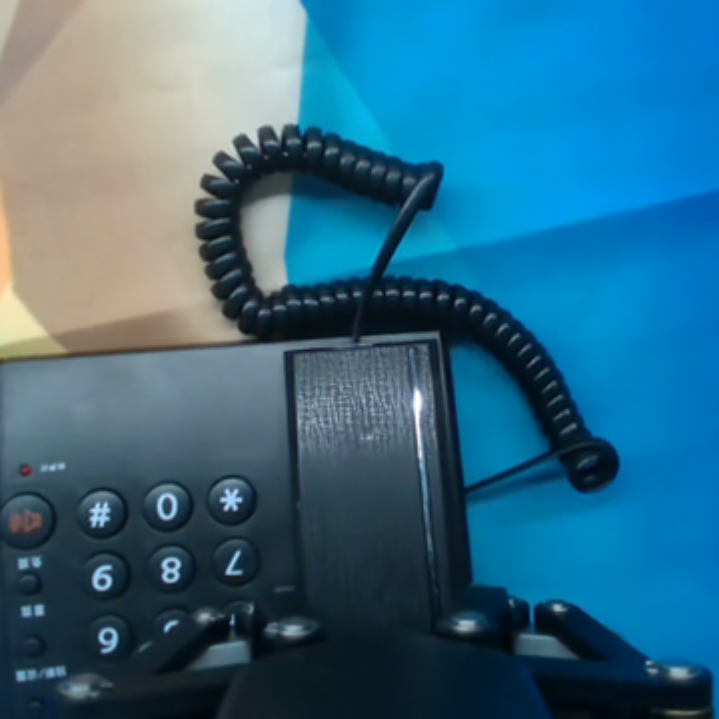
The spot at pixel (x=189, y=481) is 18 millimetres above the table.
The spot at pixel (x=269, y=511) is 21 millimetres above the table.
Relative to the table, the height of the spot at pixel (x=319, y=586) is 28 millimetres.
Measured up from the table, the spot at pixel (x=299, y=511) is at 21 millimetres.
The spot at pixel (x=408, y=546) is 26 millimetres above the table.
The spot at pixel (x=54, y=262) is 0 millimetres above the table.
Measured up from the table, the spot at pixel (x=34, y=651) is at 25 millimetres.
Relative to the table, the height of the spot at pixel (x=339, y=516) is 23 millimetres.
